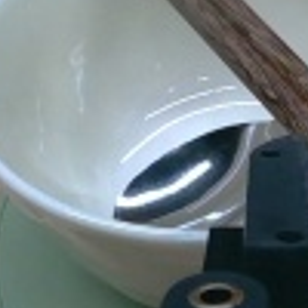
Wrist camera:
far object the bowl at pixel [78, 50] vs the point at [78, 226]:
bowl at pixel [78, 50]
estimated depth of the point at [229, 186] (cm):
18
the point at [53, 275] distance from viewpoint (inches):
8
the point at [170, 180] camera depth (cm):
19
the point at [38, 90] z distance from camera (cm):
18
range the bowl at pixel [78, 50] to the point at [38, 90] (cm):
2
